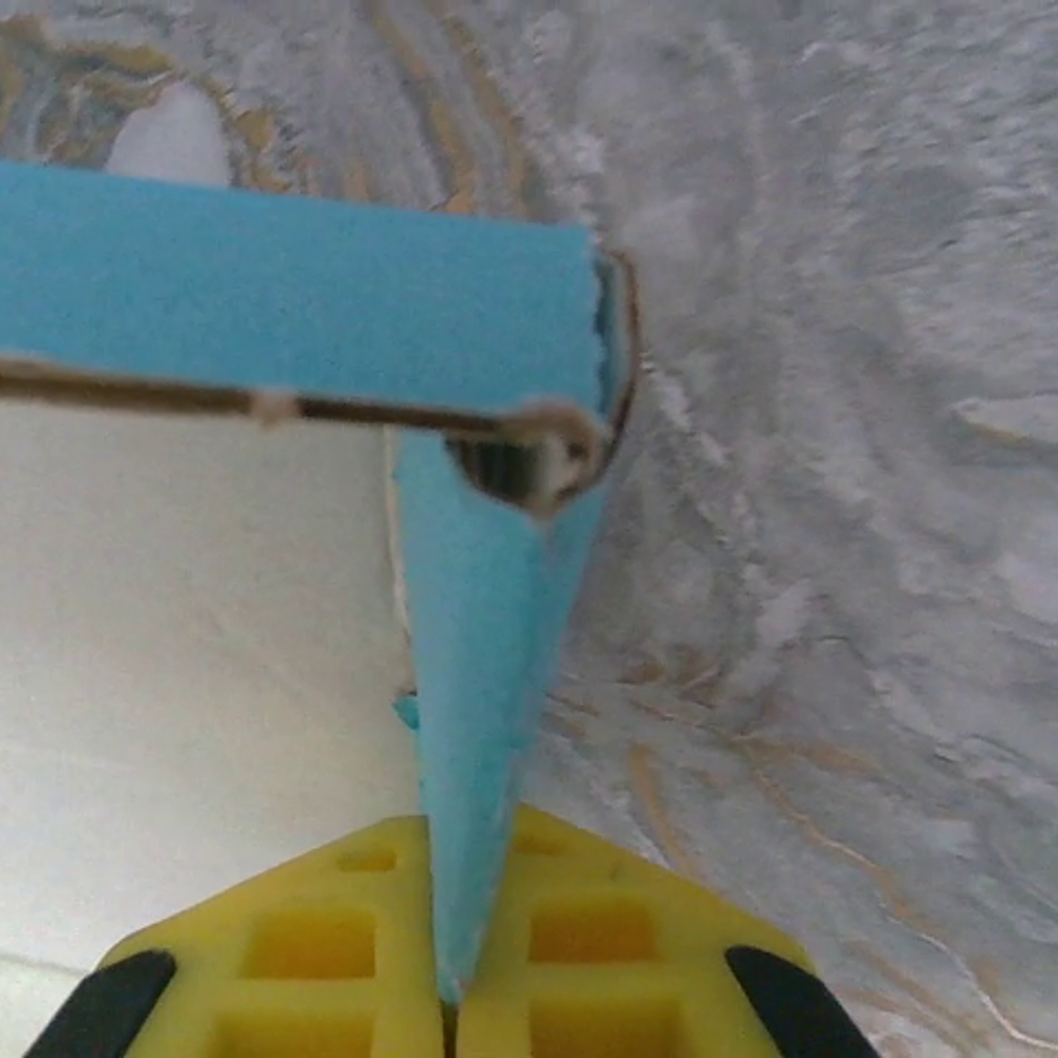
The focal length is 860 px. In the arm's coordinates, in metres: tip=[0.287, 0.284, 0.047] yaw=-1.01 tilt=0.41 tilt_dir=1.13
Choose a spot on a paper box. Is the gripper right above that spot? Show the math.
Paper box: at (131, 479)
Spot straight below the gripper: (497, 752)
Gap right in the picture ≈ -0.054 m
Gap up in the picture ≈ 0.041 m
Picture right, in the arm's axes = (cos(yaw), sin(yaw)) = (cos(-1.01), sin(-1.01)) = (0.532, -0.847)
Picture up, in the arm's axes = (-sin(yaw), cos(yaw)) = (0.847, 0.532)
Move = gap right · picture right + gap up · picture up = -0.054 · (0.532, -0.847) + 0.041 · (0.847, 0.532) = (0.006, 0.068) m
New position = tip + move = (0.287, 0.284) + (0.006, 0.068) = (0.293, 0.352) m
Length of the move = √(0.006² + 0.068²) = 0.068 m
Lined up (within 0.02 m)? 0.068 ≥ 0.02, so no
